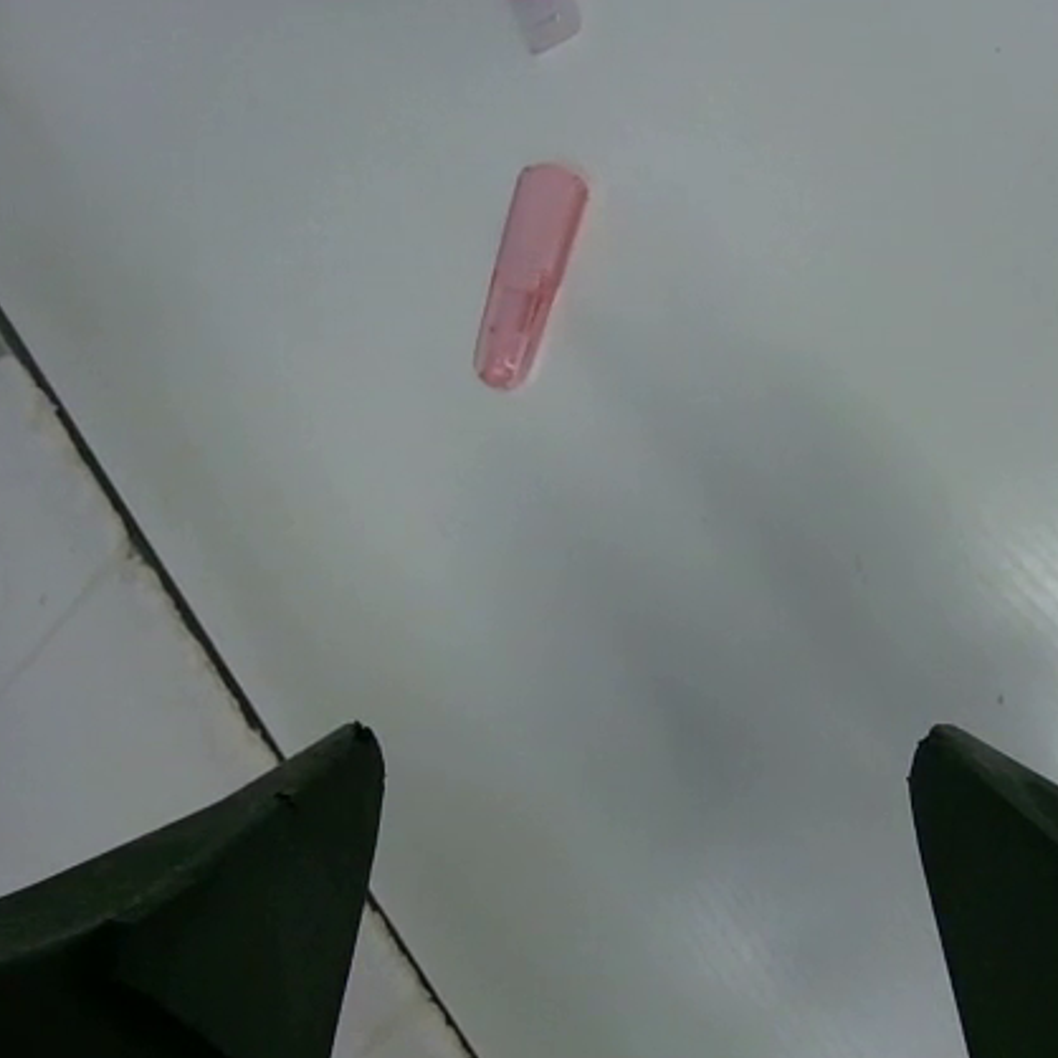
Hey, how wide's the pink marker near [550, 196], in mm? 26 millimetres.
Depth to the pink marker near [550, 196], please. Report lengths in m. 0.374 metres.
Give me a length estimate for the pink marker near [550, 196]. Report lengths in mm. 86 millimetres.
